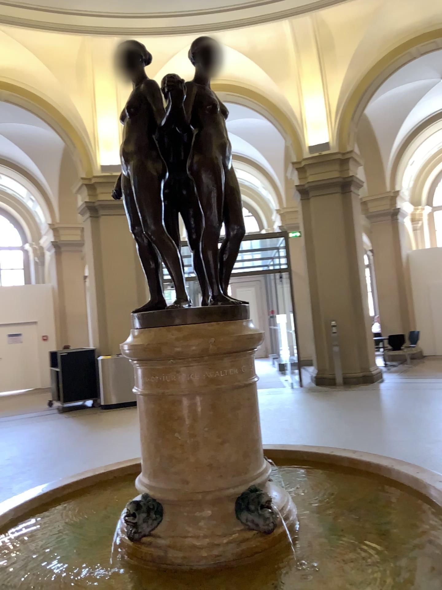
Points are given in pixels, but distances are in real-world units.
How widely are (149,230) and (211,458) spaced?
0.80 metres

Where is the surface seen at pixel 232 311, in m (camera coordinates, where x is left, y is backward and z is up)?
(-0.04, -1.68, -0.06)

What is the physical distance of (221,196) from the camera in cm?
175

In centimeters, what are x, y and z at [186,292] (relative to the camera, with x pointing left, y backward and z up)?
(14, -189, 0)

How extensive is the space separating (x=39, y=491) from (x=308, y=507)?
1.20 m

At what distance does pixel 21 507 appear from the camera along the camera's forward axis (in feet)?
6.88

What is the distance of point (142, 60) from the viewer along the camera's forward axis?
1767 mm

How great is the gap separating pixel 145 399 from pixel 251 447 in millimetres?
399

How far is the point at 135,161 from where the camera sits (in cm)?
171

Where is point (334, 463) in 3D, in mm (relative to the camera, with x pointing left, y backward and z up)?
(-546, -2391, -829)

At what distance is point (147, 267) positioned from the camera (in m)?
1.75

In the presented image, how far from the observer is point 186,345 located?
159cm

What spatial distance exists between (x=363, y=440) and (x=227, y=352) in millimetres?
1303

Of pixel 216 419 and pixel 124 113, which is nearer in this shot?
pixel 216 419

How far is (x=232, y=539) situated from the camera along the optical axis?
1.51 m

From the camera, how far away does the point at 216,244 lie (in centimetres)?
175

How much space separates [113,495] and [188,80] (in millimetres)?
1891

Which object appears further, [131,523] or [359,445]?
[359,445]

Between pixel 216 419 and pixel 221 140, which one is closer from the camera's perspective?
pixel 216 419

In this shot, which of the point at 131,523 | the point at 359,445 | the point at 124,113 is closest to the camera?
the point at 131,523

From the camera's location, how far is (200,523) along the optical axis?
1.54m

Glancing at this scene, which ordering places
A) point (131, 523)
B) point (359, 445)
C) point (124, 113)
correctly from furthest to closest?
1. point (359, 445)
2. point (124, 113)
3. point (131, 523)

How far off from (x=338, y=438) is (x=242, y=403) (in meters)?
1.22
